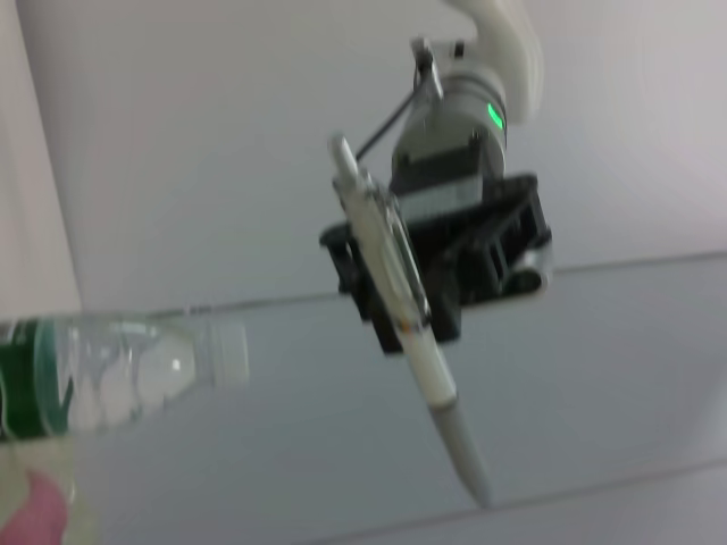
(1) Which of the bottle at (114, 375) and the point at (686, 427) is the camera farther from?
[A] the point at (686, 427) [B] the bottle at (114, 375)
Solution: A
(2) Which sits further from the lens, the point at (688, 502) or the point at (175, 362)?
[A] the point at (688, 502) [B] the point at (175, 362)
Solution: A
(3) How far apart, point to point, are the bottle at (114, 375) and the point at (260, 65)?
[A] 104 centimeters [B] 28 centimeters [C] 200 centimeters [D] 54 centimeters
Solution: D
